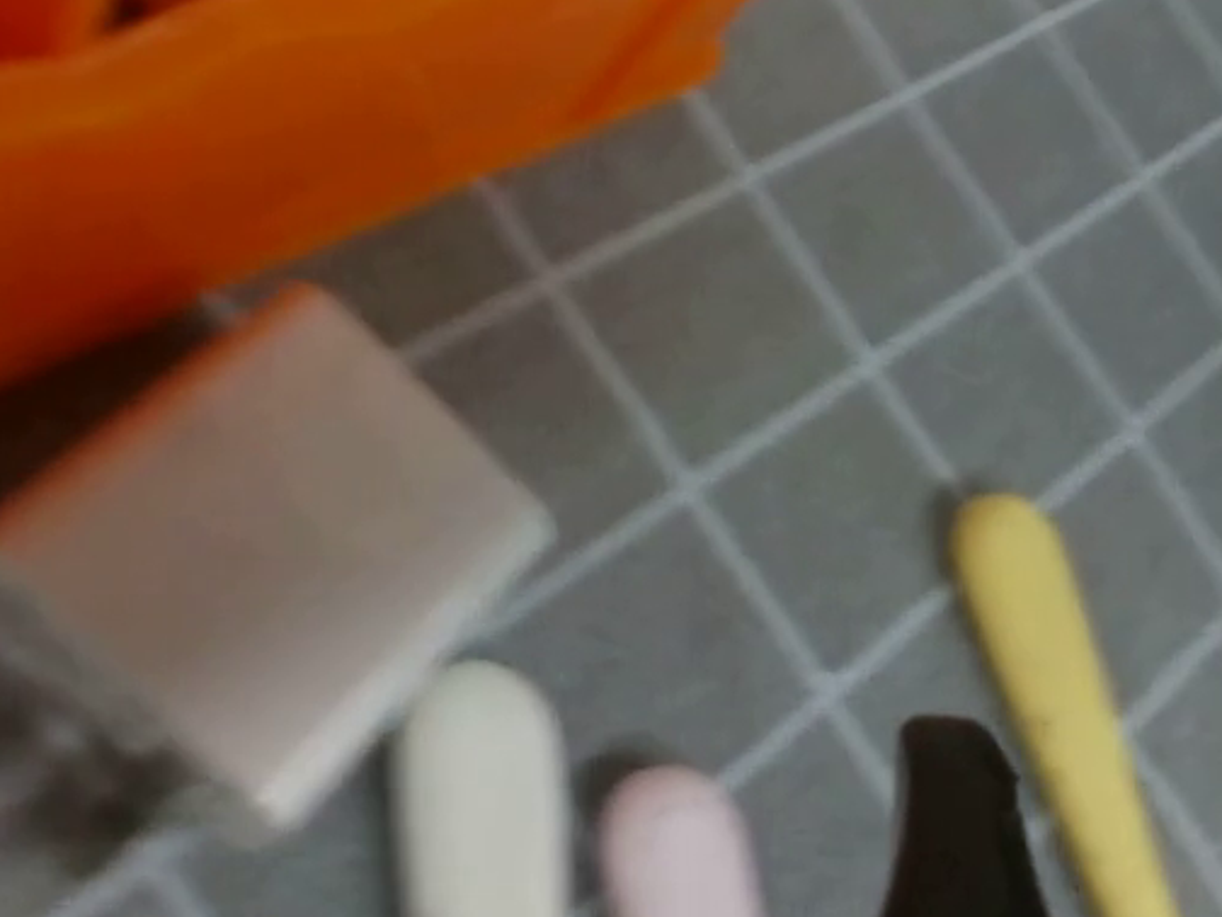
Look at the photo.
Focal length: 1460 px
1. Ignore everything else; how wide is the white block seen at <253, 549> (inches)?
2.3 in
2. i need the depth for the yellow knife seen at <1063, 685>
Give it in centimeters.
27.8 cm
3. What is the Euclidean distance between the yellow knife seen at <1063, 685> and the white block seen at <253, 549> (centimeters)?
16.7 cm
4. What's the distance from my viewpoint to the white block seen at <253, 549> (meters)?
0.167 m
